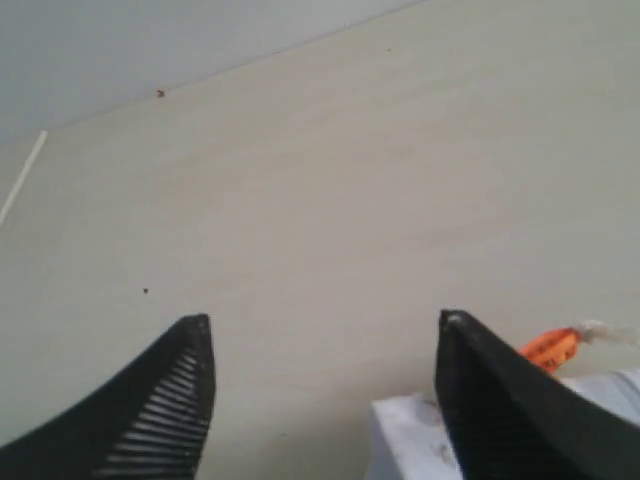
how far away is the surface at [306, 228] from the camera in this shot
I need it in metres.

The depth is 0.272 metres.

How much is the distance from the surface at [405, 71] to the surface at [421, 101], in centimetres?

Best guess: 3.4 centimetres.

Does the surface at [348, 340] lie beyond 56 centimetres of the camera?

No.

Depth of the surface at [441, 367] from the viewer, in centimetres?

I'd say 11.5 centimetres.

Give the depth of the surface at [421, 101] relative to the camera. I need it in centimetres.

I'd estimate 30.2 centimetres.

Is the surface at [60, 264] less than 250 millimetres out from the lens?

No.

